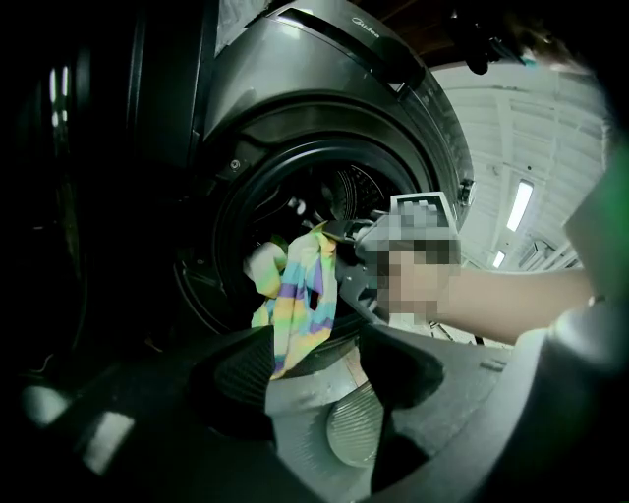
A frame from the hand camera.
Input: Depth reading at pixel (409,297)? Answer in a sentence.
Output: The camera depth at pixel (409,297) is 0.140 m.
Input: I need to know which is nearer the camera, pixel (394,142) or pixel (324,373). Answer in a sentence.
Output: In the comparison between pixel (394,142) and pixel (324,373), the closer to the camera is pixel (394,142).
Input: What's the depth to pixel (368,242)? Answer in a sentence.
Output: Pixel (368,242) is at a depth of 0.155 m.
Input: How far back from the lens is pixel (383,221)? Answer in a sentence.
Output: The z-distance from the camera to pixel (383,221) is 0.154 m.
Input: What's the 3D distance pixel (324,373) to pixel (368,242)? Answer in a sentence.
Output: Measured in 3D, the distance from pixel (324,373) to pixel (368,242) is 0.623 m.
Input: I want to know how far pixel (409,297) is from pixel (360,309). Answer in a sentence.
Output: Taking depth into account, pixel (409,297) and pixel (360,309) are 0.055 m apart.
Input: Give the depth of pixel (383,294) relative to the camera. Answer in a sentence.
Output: The depth of pixel (383,294) is 0.155 m.
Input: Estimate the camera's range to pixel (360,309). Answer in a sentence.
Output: Seen from the camera, pixel (360,309) lies at a depth of 0.153 m.
